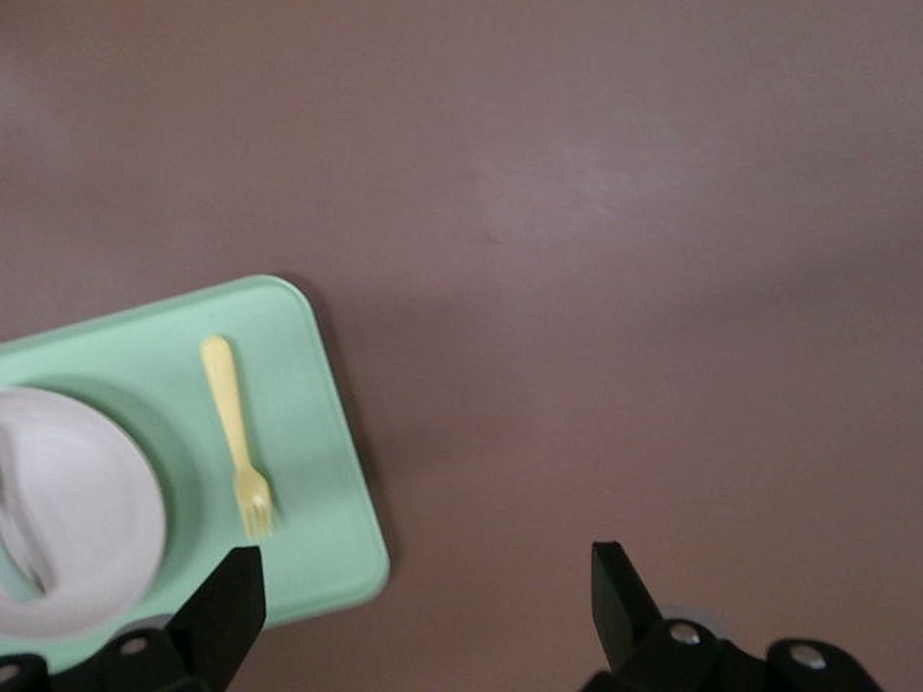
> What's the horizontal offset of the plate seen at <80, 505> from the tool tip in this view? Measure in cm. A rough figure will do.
28 cm left, roughly.
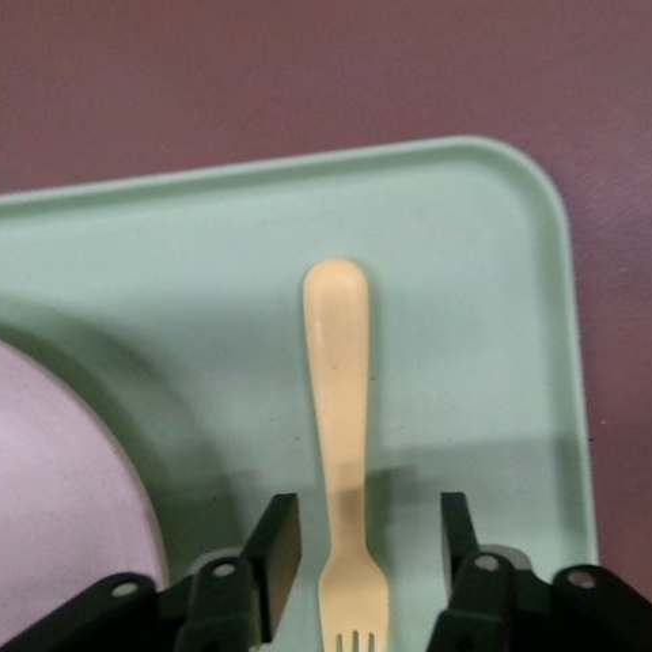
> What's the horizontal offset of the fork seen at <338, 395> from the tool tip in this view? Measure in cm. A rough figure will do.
1 cm left, roughly.
